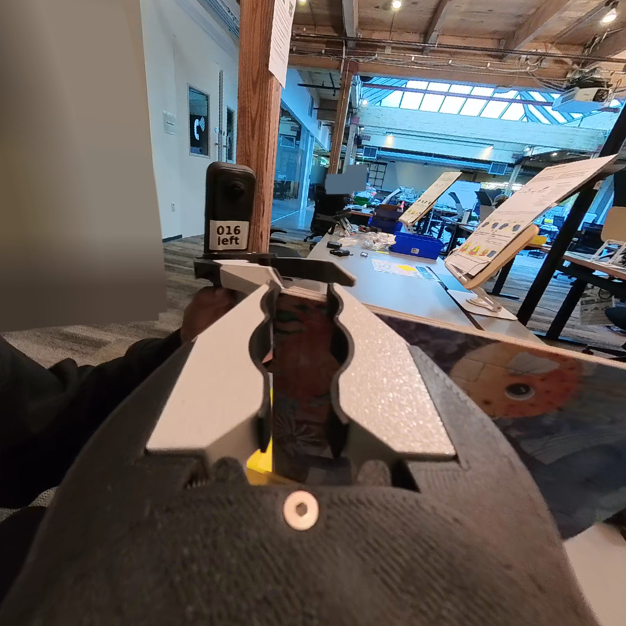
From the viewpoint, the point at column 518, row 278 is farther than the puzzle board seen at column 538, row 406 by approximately 4861 mm.
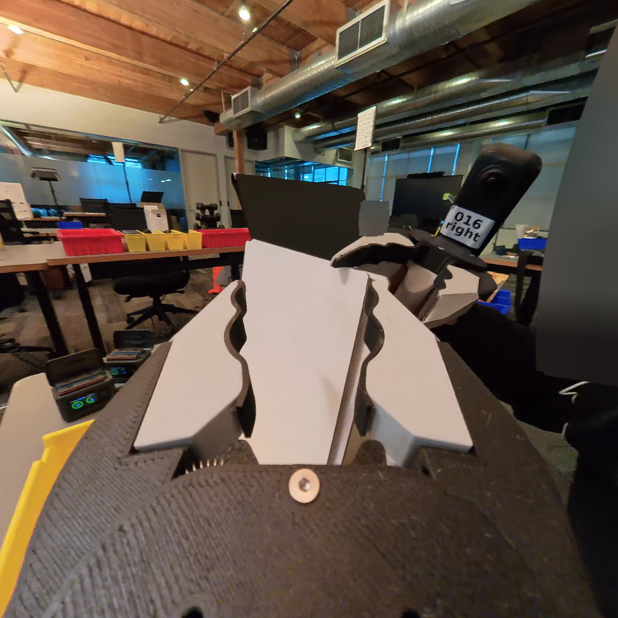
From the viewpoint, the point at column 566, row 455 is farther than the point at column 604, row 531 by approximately 129 mm.
